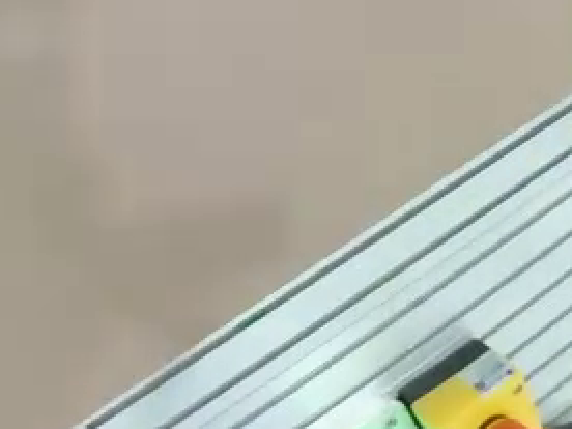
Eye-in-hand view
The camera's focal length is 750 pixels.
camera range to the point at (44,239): 11 in
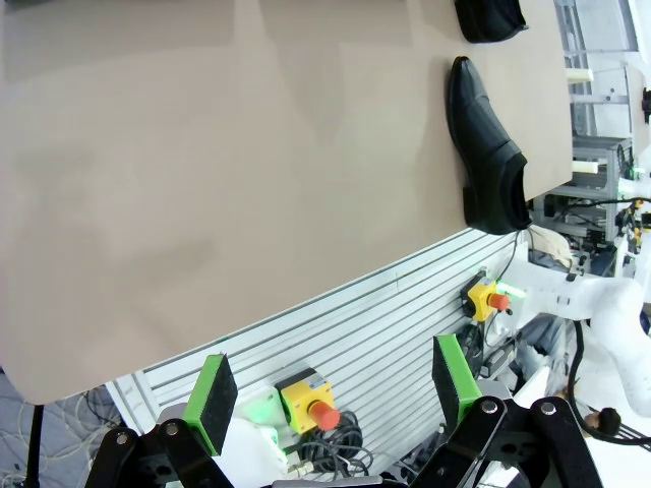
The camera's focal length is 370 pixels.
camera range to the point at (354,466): 28 in
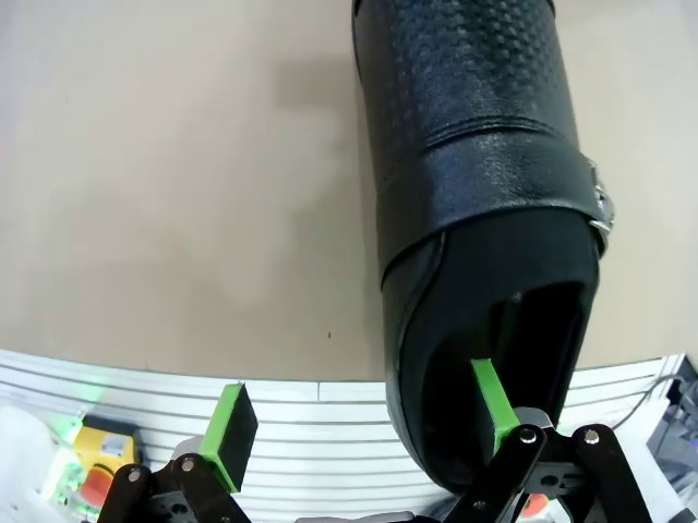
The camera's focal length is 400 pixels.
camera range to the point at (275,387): 15 in
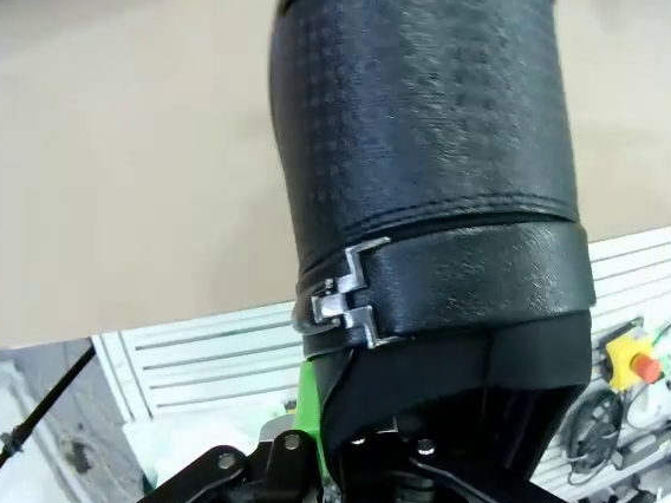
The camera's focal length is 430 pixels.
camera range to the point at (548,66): 4 in
